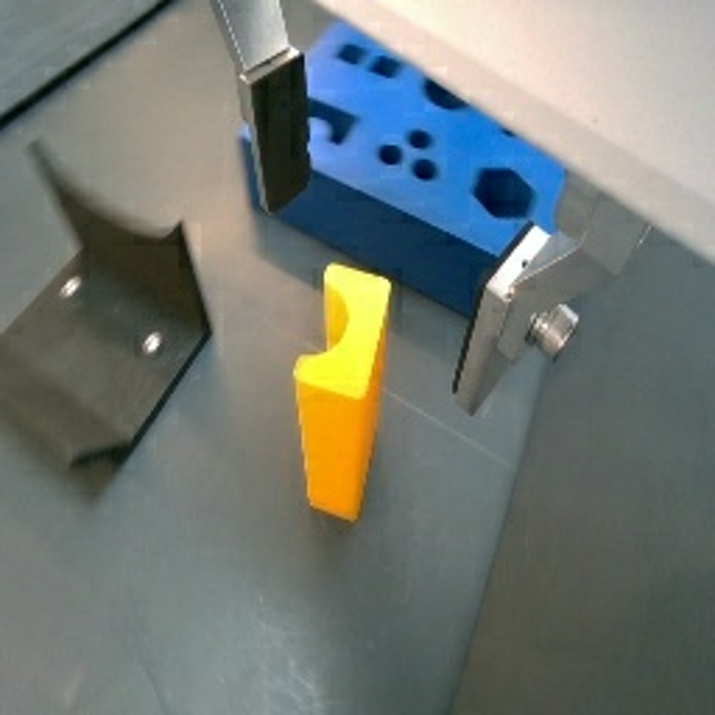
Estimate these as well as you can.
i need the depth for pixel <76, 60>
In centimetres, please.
43.9 centimetres
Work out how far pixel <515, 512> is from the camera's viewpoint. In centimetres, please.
23.6 centimetres
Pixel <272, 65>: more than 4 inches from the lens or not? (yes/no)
Yes
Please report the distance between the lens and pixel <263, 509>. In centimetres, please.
24.7 centimetres
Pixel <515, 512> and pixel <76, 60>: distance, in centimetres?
51.1 centimetres
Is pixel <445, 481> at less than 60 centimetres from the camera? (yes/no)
Yes
